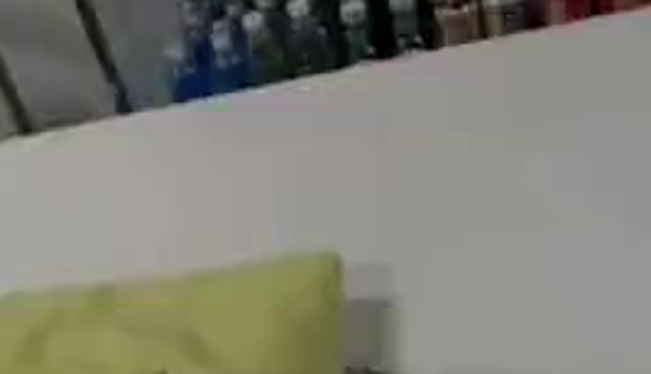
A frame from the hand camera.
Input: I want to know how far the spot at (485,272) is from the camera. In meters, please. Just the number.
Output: 0.310
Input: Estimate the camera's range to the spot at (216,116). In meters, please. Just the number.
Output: 0.494
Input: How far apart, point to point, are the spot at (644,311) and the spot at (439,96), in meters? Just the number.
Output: 0.193
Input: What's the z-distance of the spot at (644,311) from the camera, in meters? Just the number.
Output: 0.274
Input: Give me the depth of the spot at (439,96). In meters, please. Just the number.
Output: 0.440
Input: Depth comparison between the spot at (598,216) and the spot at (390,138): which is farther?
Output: spot at (390,138)
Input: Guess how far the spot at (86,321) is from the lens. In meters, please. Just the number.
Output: 0.308
